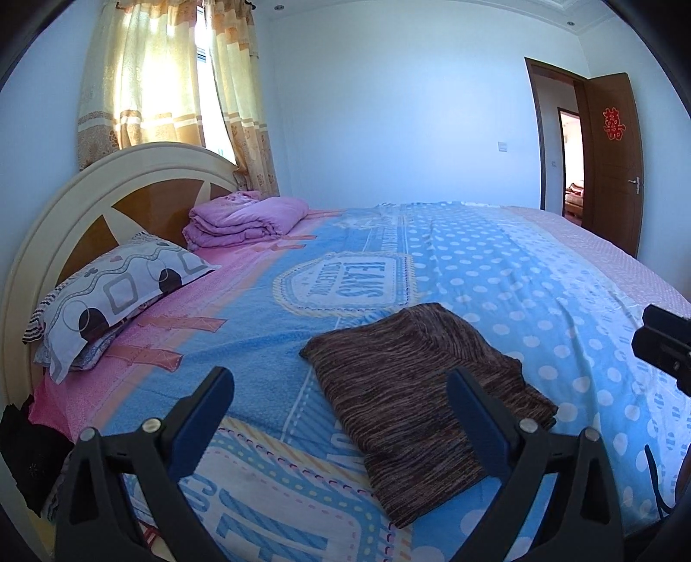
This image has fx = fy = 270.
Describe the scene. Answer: A large bed with a blue and pink printed cover fills most of the view, with a dark brown streaked piece of fabric lying on it between two black gripper jaws. A patterned pillow and a folded pinkish-purple quilt are near the curved headboard on the left. Behind the bed are pale walls, a curtained window and an open brown door.
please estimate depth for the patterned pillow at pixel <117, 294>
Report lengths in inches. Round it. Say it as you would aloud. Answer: Eighteen inches
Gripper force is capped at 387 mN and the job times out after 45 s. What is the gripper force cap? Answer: 387 mN
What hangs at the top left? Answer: Cream and gold curtains
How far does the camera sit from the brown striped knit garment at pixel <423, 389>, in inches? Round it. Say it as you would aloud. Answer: Ten inches
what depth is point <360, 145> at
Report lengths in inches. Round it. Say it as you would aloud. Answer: Eighty-three inches
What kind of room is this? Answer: A bedroom
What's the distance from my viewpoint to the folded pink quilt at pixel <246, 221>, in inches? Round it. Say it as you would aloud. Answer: Forty inches
